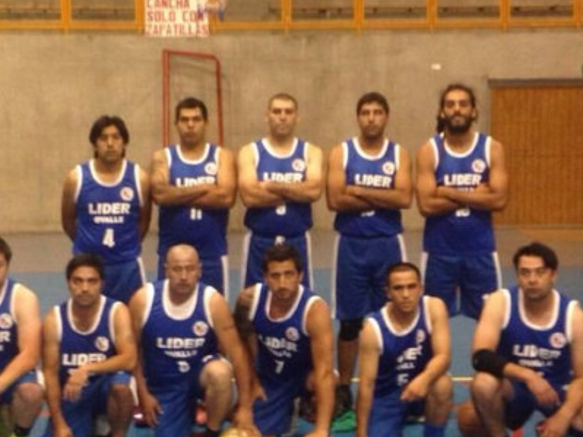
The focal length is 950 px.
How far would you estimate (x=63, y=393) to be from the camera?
4.91 metres

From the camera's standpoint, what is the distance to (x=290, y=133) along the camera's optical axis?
232 inches

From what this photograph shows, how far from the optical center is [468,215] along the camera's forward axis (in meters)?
5.82

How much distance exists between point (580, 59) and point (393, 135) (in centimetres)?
304

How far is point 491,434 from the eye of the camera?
4.92m

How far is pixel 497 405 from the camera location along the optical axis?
4882 mm

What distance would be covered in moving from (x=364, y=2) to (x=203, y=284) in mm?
9955

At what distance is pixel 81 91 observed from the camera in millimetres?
13908

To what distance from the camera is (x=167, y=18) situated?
12.7 meters

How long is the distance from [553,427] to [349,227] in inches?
69.2

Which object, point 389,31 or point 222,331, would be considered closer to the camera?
point 222,331

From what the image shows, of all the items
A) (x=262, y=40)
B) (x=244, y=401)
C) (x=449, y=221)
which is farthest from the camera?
(x=262, y=40)

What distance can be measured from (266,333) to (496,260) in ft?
5.42

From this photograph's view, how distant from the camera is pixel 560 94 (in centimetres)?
1463

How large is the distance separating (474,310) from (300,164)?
1.39 meters

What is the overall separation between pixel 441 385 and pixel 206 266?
1794mm

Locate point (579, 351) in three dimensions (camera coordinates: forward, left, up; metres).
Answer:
(4.81, -1.43, -0.66)

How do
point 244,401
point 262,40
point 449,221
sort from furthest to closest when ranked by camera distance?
point 262,40
point 449,221
point 244,401

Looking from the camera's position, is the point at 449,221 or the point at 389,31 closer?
the point at 449,221

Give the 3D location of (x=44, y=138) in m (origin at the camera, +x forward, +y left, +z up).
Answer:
(13.94, 3.66, 1.19)

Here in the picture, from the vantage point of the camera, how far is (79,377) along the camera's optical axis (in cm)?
477

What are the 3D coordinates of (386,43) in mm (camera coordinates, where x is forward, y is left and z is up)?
(14261, -1419, 2626)

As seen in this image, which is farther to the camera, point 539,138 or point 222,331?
point 539,138
